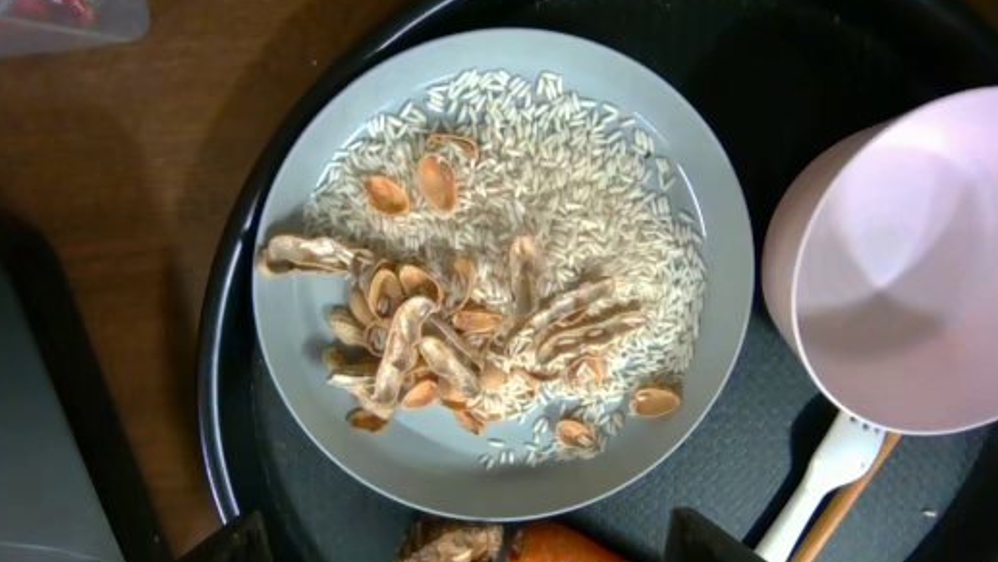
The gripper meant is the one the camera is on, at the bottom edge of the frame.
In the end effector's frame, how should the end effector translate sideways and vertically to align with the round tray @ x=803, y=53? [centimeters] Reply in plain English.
In the end effector's frame, pointing the fingers straight at the round tray @ x=803, y=53 calls for a shift of 12.6cm right and 6.0cm up.

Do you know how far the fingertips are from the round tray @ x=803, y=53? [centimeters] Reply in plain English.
From the end effector fingertips to the round tray @ x=803, y=53 it is 23.2cm.

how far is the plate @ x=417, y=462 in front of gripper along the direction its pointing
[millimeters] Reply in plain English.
Depth-wise, along the approach, the plate @ x=417, y=462 lies in front of the fingers by 140mm.

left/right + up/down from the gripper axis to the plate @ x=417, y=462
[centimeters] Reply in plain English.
In the gripper frame, pointing the fingers straight at the plate @ x=417, y=462 calls for a shift of 2.2cm left and 9.7cm down.

